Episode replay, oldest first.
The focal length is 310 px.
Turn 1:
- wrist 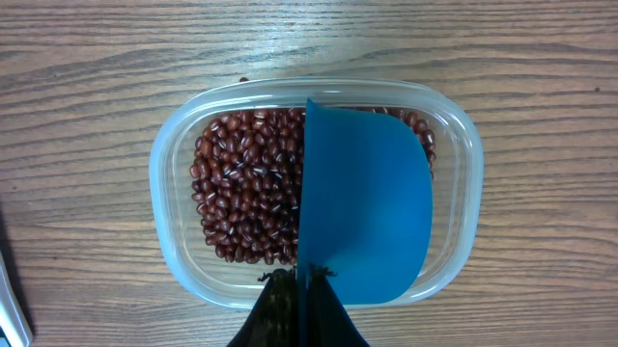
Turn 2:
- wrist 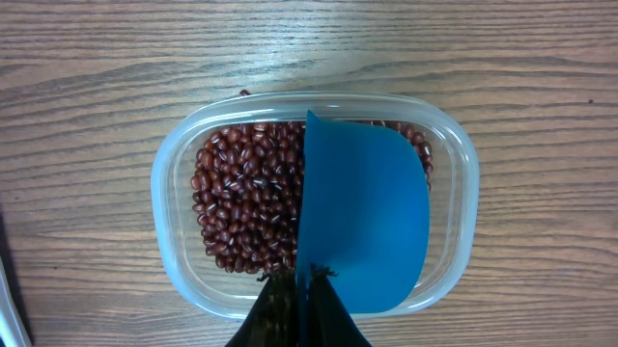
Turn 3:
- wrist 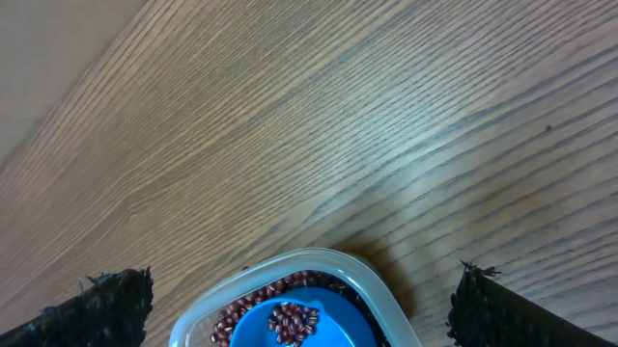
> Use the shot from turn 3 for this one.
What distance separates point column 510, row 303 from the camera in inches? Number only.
2.9
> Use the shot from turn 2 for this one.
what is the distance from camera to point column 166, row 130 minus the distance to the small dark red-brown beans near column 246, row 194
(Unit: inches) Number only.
1.6
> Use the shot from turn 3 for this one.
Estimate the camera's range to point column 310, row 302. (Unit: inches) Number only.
6.9
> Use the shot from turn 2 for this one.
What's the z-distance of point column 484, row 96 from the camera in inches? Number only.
8.4
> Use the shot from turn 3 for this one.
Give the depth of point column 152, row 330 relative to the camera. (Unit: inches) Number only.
12.4
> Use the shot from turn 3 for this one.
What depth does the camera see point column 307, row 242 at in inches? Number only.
9.6
